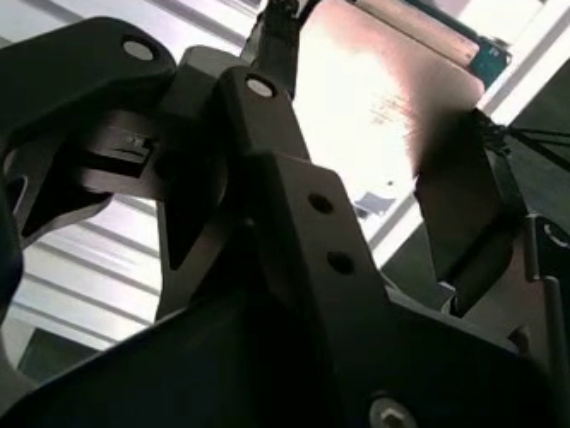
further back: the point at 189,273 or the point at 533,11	the point at 533,11
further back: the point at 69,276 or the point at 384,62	the point at 69,276
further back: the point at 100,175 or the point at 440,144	the point at 440,144
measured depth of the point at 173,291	0.104 metres
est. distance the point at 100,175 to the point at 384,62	0.065 metres
